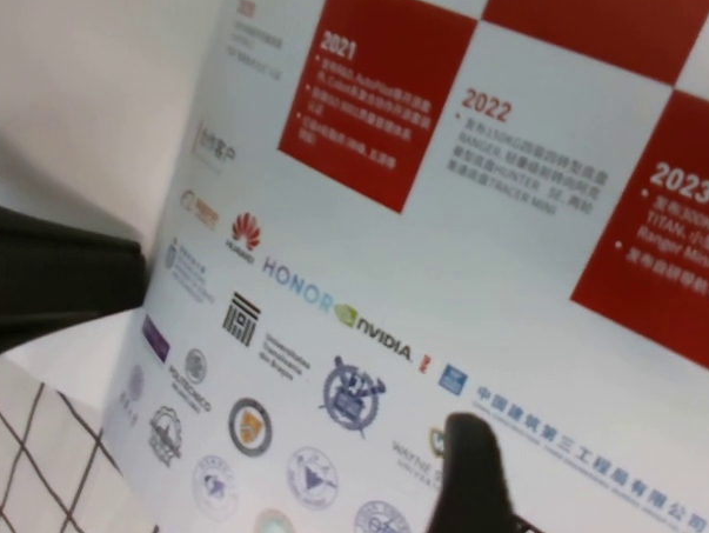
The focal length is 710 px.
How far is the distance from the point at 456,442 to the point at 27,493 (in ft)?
0.92

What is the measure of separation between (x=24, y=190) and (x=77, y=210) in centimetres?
4.5

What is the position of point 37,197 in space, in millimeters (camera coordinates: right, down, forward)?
(-139, -30, 314)

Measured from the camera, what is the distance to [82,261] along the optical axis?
244mm

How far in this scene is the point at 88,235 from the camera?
248mm

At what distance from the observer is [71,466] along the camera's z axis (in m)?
0.30

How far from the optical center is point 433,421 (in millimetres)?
190

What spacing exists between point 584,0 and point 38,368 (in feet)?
0.87

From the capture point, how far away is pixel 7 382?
0.33 metres

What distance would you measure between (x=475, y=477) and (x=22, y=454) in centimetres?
29.0

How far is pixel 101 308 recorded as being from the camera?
0.25 metres

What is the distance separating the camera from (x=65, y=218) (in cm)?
29.9

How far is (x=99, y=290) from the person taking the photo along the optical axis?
0.824ft

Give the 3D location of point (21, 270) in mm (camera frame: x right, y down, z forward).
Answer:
(-107, 1, 230)

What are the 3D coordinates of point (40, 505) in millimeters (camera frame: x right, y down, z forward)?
(-139, 106, 315)

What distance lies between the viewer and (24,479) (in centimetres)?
32.4

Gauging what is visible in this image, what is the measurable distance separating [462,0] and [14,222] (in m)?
0.15
